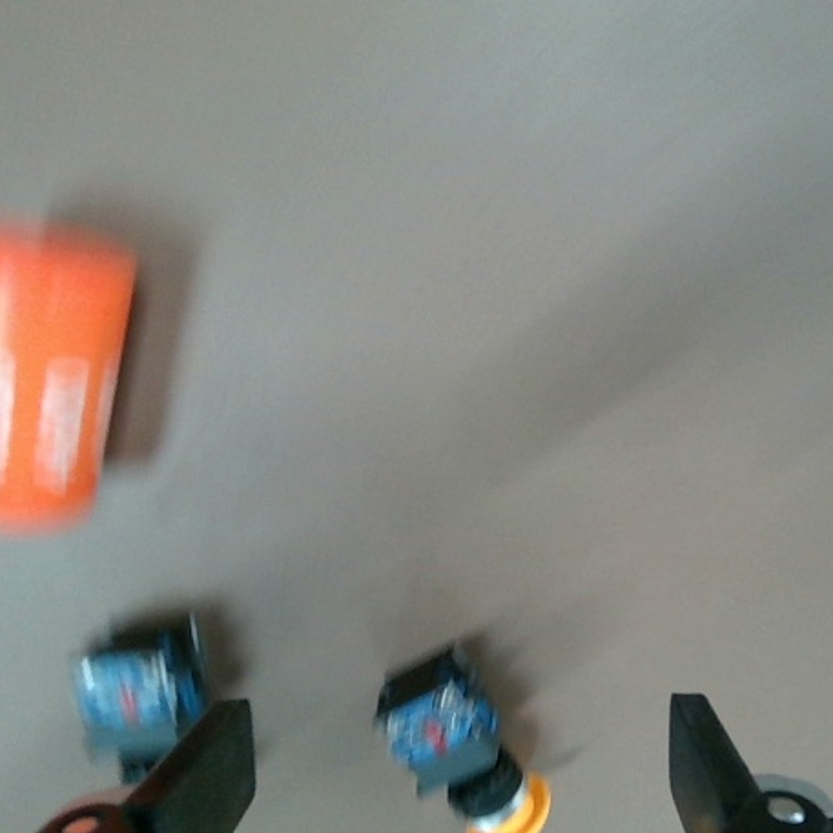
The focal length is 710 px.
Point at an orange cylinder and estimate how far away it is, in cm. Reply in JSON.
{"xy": [37, 299], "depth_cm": 19.4}
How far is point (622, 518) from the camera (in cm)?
26.6
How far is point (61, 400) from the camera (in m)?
0.21
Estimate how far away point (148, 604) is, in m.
0.27
